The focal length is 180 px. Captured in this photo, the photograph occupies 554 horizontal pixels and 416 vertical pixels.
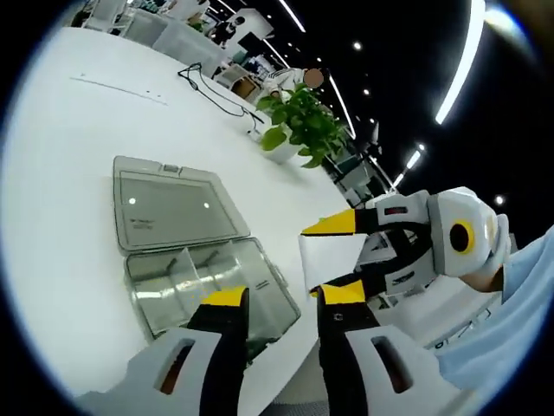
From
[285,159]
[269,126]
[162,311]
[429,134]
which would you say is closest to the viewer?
[162,311]

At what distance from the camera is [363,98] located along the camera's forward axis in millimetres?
3775

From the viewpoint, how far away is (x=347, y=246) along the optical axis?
702 mm

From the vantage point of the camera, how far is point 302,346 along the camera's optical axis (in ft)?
0.70

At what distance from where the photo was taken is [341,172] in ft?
6.58

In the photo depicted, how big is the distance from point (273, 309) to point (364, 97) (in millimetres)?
5055

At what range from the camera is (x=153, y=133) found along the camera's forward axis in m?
0.24

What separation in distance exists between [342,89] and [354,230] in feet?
17.82

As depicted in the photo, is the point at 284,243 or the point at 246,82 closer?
the point at 284,243

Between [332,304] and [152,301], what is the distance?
14.9 cm

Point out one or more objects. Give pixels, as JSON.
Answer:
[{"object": "clear divider", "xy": [333, 260]}]

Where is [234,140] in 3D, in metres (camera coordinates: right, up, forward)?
(-0.136, 0.189, 0.488)

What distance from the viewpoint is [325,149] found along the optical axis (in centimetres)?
58.8

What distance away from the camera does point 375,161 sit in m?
4.85

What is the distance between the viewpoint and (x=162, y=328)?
106 mm

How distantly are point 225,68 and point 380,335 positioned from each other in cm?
280.7

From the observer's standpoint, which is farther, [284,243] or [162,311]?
[284,243]

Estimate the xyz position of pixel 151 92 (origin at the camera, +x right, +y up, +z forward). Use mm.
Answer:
(-312, 276, 290)
